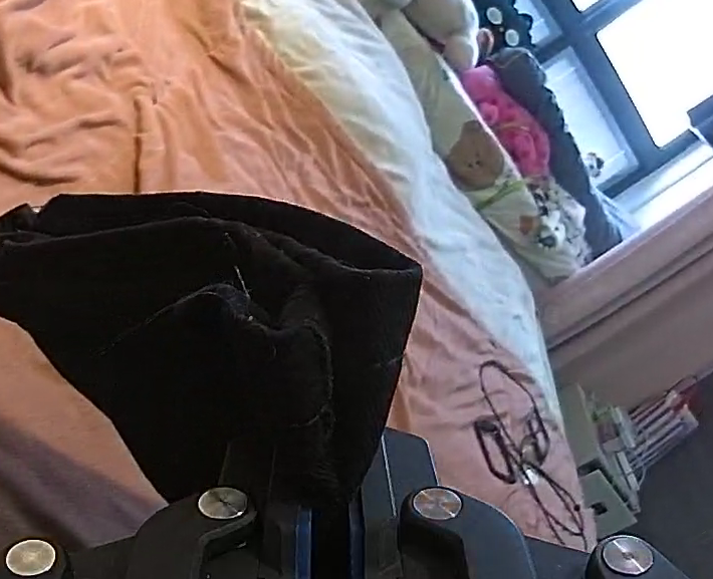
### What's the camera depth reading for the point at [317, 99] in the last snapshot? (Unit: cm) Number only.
96

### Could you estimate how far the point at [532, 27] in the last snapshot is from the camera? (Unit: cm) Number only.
225

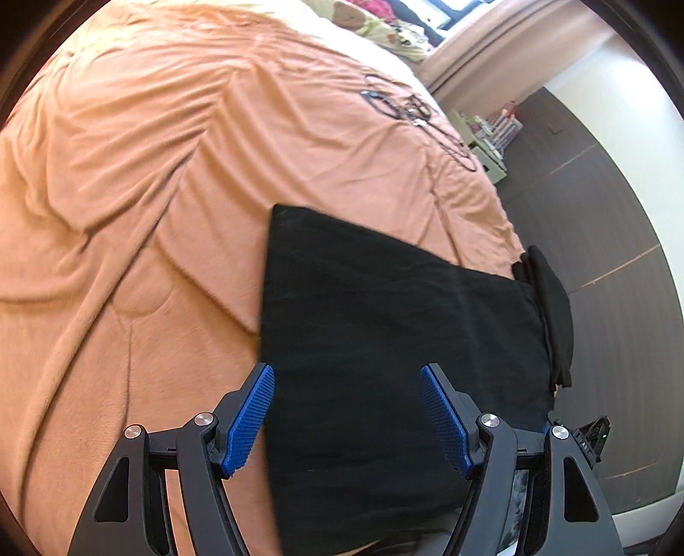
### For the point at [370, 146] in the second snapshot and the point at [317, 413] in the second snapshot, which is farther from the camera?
point at [370, 146] in the second snapshot

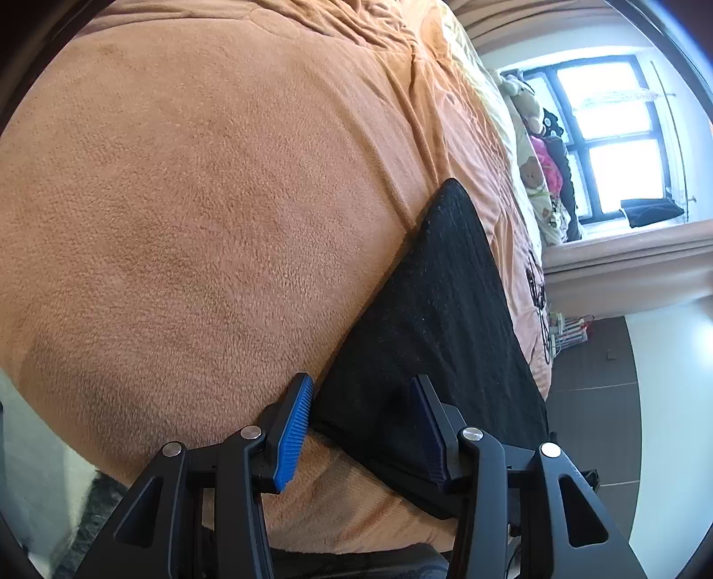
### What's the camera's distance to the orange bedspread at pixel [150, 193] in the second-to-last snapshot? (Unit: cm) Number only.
16

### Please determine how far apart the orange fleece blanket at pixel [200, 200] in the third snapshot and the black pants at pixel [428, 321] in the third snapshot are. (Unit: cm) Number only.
15

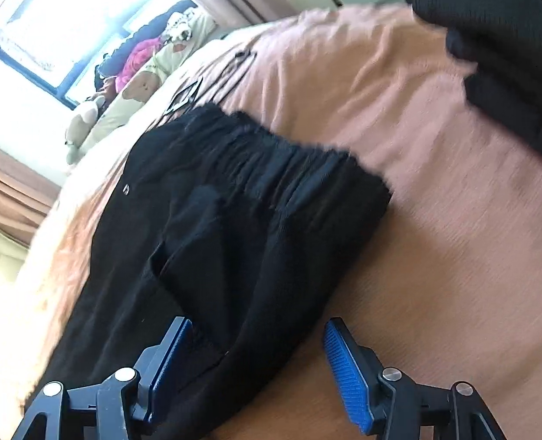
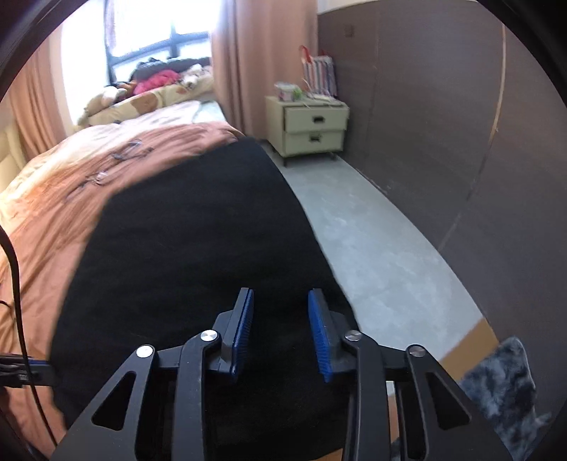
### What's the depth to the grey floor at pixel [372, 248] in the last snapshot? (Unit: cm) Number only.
95

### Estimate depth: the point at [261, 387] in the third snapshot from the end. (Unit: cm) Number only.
10

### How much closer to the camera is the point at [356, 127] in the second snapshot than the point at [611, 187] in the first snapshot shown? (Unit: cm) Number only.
221

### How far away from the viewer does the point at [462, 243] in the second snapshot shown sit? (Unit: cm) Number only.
41

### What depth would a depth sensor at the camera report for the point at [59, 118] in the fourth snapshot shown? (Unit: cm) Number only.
147

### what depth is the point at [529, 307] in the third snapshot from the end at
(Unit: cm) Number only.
63

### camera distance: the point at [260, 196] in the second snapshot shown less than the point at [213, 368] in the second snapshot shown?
No.

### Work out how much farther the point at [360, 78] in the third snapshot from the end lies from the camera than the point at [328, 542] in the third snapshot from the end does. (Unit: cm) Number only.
10

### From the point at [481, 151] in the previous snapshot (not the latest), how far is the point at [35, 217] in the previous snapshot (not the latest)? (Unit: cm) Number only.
183

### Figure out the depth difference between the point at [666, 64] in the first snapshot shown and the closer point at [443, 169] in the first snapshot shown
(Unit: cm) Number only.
73

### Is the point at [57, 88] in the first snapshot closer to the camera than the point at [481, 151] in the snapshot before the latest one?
No.

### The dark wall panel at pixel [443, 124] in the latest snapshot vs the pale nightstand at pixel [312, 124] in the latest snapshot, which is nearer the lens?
dark wall panel

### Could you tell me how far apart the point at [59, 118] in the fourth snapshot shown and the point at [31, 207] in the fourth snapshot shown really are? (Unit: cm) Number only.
80

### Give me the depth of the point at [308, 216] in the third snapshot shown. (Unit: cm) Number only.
14

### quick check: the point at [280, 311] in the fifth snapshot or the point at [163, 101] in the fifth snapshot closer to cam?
point at [280, 311] in the fifth snapshot

